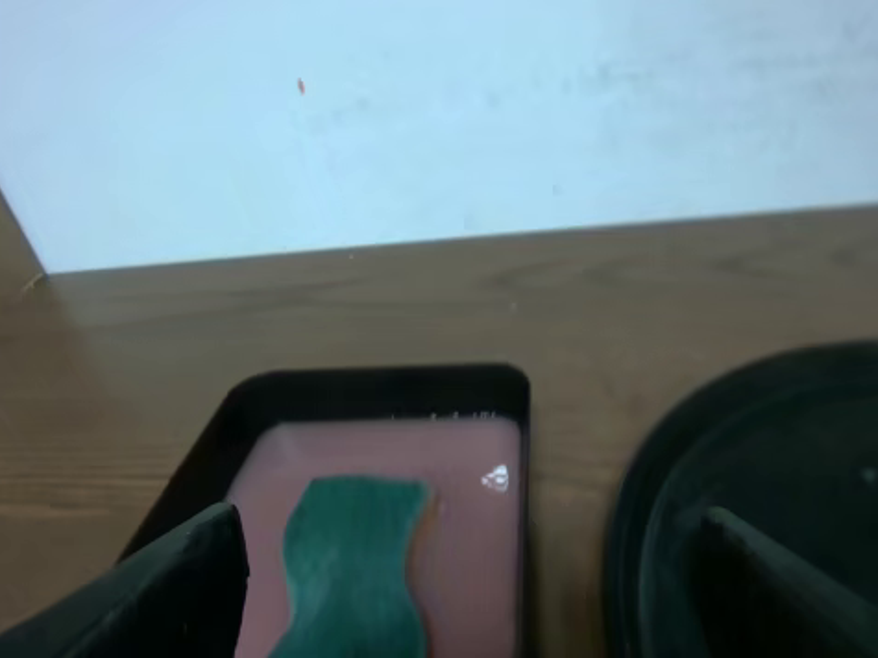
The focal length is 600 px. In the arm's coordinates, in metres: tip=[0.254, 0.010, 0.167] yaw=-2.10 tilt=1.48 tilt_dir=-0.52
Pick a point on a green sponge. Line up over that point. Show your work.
Green sponge: at (355, 555)
Spot straight below the gripper: below the image
Gap right in the image ≈ -0.067 m
Gap up in the image ≈ 0.113 m
Image right, in the arm's axes = (cos(yaw), sin(yaw)) = (cos(-2.10), sin(-2.10)) = (-0.505, -0.863)
Image up, in the arm's axes = (-sin(yaw), cos(yaw)) = (0.863, -0.505)
Move = gap right · image right + gap up · image up = -0.067 · (-0.505, -0.863) + 0.113 · (0.863, -0.505) = (0.131, 0.001) m
Target = tip + move = (0.254, 0.010) + (0.131, 0.001) = (0.385, 0.011) m
Length of the move = √(0.131² + 0.001²) = 0.131 m
Already lined up (within 0.02 m)? 0.131 ≥ 0.02, so no
